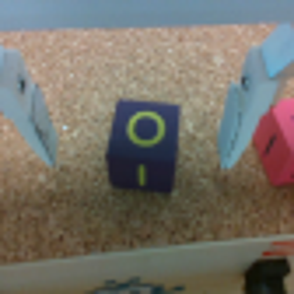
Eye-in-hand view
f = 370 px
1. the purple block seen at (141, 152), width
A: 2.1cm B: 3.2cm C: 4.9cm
B: 3.2cm
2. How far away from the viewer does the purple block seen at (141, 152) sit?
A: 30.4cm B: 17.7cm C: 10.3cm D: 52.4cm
B: 17.7cm
